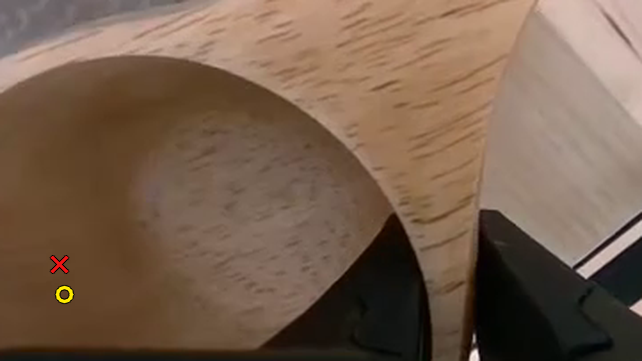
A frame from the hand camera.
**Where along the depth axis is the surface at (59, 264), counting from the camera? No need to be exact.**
12 cm

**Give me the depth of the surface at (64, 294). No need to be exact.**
12 cm

